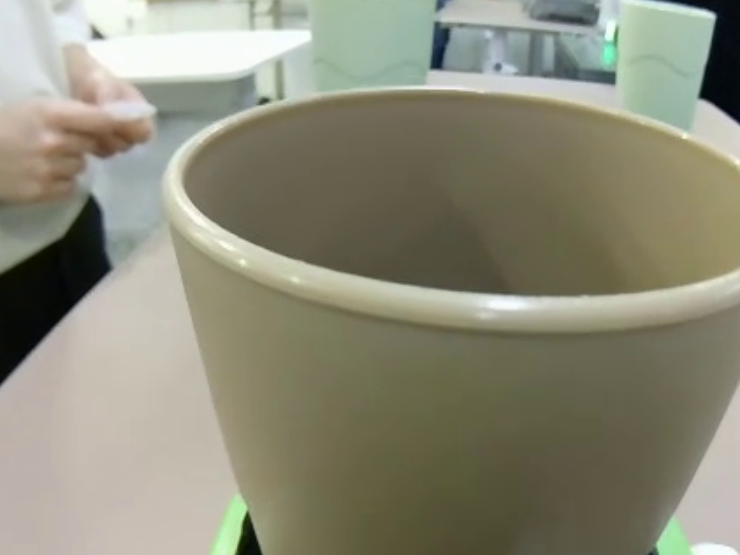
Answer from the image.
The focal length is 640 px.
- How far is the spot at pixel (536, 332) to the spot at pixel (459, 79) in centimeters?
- approximately 91.9 centimeters
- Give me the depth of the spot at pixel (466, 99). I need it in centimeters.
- approximately 12.0 centimeters
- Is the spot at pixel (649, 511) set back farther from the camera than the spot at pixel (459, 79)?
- nope
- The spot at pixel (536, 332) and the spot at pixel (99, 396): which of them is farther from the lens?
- the spot at pixel (99, 396)
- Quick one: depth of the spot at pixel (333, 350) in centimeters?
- approximately 5.5 centimeters
